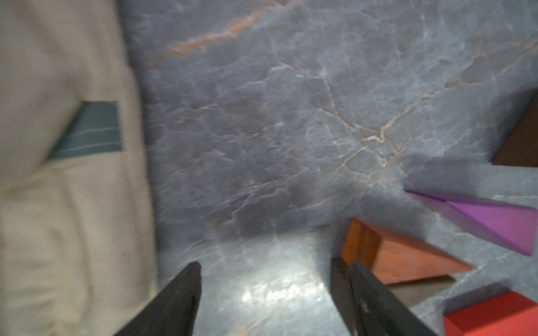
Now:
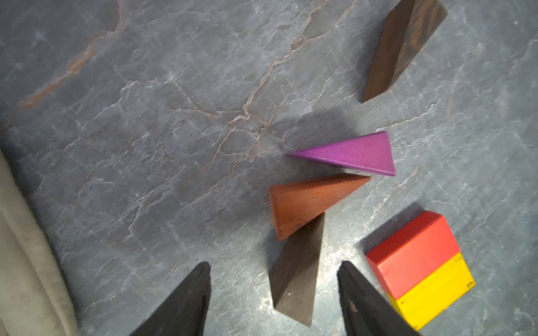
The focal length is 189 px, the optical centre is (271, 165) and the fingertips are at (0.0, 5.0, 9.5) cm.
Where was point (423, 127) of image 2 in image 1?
out of view
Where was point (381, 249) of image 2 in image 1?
[466, 317]
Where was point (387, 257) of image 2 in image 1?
[477, 330]
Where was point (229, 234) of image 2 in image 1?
[325, 252]
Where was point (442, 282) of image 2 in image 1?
out of view
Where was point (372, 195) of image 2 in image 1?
[469, 259]
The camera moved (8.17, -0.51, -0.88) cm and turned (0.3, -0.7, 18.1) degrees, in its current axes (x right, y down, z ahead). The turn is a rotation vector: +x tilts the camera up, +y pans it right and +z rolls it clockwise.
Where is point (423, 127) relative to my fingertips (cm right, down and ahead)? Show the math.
Match in image 1: out of view, so can't triangulate
Depth ≈ 14.6 cm
Right of the camera = (x − centre x) × depth / focal length = (423 − 271) × 14.6 / 189 = 11.7 cm
Down from the camera = (y − centre y) × depth / focal length = (127 − 165) × 14.6 / 189 = -2.9 cm
From the fingertips = (right, down, depth) − fingertips = (11.7, -2.9, 14.6) − (0.0, 5.0, 9.5) = (11.7, -7.9, 5.1) cm
Would closing now pinch that exact spot? no
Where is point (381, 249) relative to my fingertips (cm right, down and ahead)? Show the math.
Match in image 1: (466, 317)
Lens distortion: small
Corrected for the turn = (466, 317) rotated by (-0.3, 0.7, -18.1) degrees = (510, 251)
Parallax in x = 510 − 381 = 129 px
Pixels from centre = 510 − 271 = 239 px
Depth = (focal length × move right − pixels from centre × move ahead) / parallax = (189 × 8.17 − 239 × (-0.88)) / 129 = (1544.13 − (-210.32)) / 129 = 1754.45 / 129 = 13.6 cm
Right of the camera ≈ 7.9 cm
Down from the camera ≈ 5.7 cm
From the fingertips = (right, down, depth) − fingertips = (7.9, 5.7, 13.6) − (0.0, 5.0, 9.5) = (7.9, 0.7, 4.1) cm
Would closing now pinch that exact spot? no
